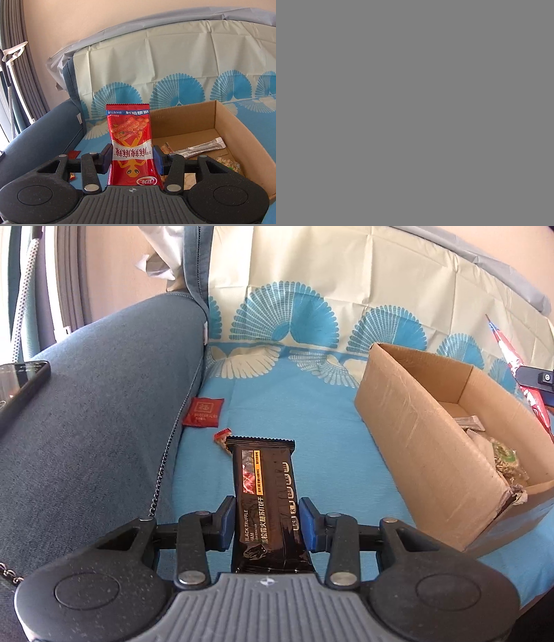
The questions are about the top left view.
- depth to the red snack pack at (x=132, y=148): 0.147 meters
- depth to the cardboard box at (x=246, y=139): 0.230 meters
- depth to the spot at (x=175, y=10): 0.630 meters
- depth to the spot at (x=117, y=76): 0.650 meters
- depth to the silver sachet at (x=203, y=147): 0.347 meters
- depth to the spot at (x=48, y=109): 0.991 meters
